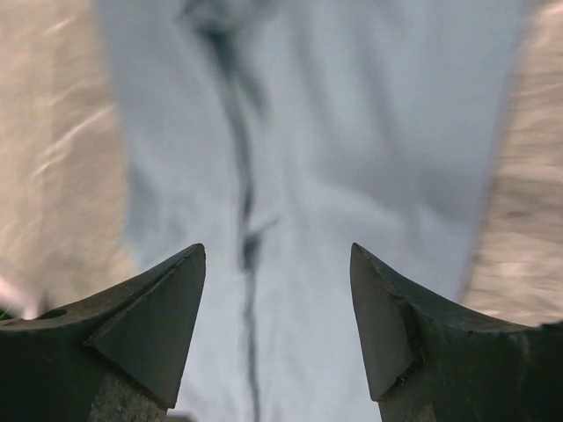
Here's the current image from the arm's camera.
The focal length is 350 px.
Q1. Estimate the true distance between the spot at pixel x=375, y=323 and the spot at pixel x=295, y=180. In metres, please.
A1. Approx. 0.132 m.

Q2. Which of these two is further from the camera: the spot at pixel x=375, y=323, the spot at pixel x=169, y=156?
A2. The spot at pixel x=169, y=156.

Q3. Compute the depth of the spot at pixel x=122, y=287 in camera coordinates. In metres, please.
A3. Approx. 0.096 m.

